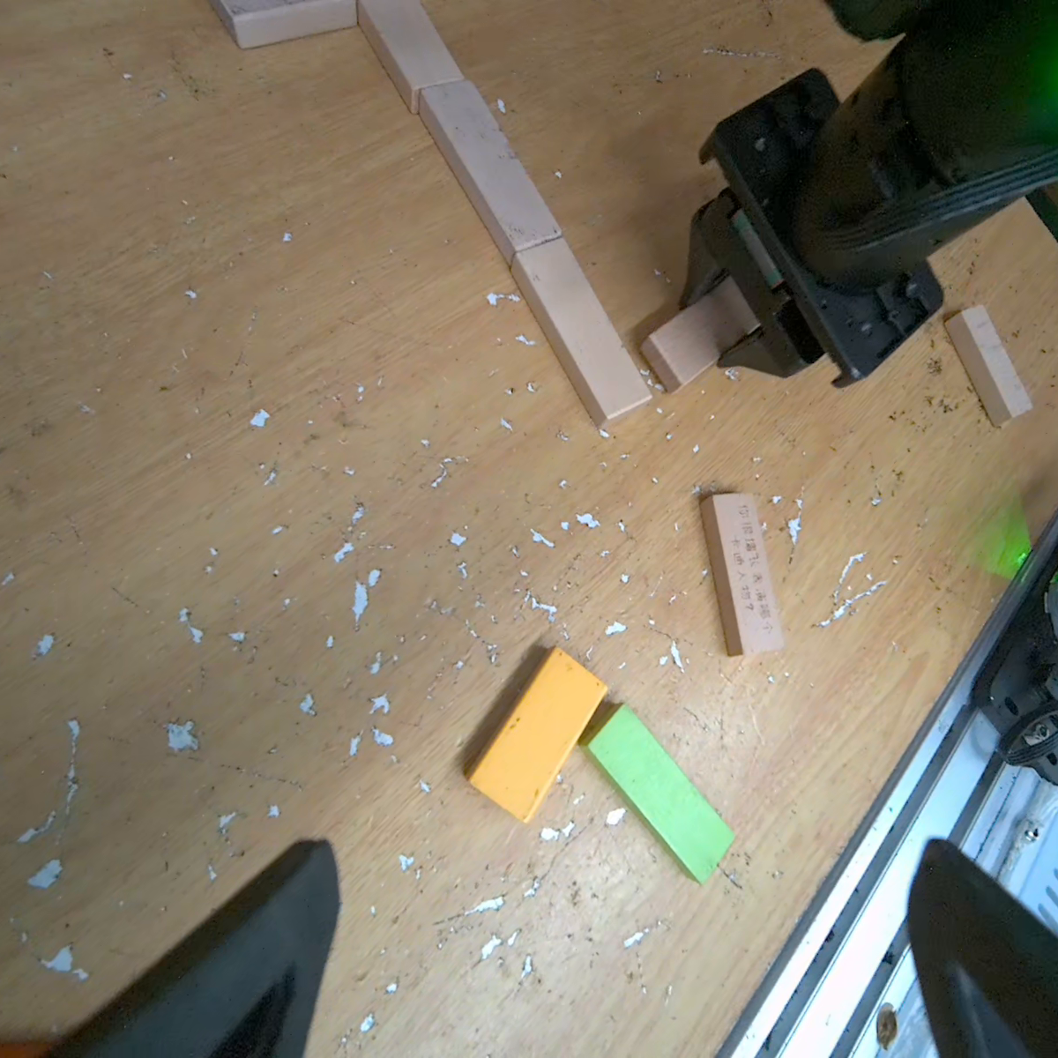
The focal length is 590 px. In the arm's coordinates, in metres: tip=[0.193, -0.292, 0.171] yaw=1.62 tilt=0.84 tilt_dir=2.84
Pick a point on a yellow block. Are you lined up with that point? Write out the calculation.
Yellow block: at (516, 769)
Where the gripper would land if lowered straight down: (473, 792)
Gap right in the image ≈ 0.016 m
Gap up in the image ≈ 0.007 m
Image right, in the arm's axes = (cos(yaw), sin(yaw)) = (cos(1.62), sin(1.62)) = (-0.049, 0.999)
Image up, in the arm's axes = (-sin(yaw), cos(yaw)) = (-0.999, -0.049)
Move = gap right × image right + gap up × image up = 0.016 × (-0.049, 0.999) + 0.007 × (-0.999, -0.049) = (-0.008, 0.016) m
Target = tip + move = (0.193, -0.292) + (-0.008, 0.016) = (0.185, -0.276) m
Length of the move = √((-0.008)² + 0.016²) = 0.018 m
Lined up (within 0.02 m)? 0.018 < 0.02, so yes
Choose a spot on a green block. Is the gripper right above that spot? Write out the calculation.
Green block: at (663, 795)
Where the gripper would land if lowered straight down: (473, 792)
Gap right in the image ≈ 0.081 m
Gap up in the image ≈ -0.004 m
Image right, in the arm's axes = (cos(yaw), sin(yaw)) = (cos(1.62), sin(1.62)) = (-0.049, 0.999)
Image up, in the arm's axes = (-sin(yaw), cos(yaw)) = (-0.999, -0.049)
Move = gap right × image right + gap up × image up = 0.081 × (-0.049, 0.999) + (-0.004) × (-0.999, -0.049) = (0.000, 0.081) m
Target = tip + move = (0.193, -0.292) + (0.000, 0.081) = (0.193, -0.211) m
Length of the move = √(0.000² + 0.081²) = 0.081 m
Lined up (within 0.02 m)? 0.081 ≥ 0.02, so no
